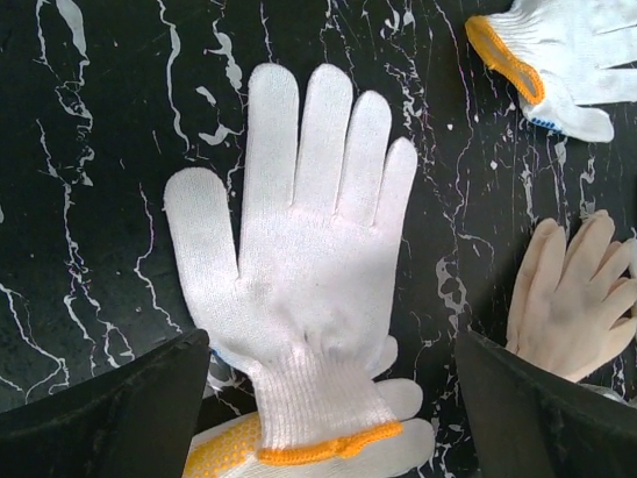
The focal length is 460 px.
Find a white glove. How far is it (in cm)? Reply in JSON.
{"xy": [294, 314], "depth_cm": 25.7}
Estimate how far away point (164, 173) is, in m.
0.23
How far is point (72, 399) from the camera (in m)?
0.09
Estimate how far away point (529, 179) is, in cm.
35.6
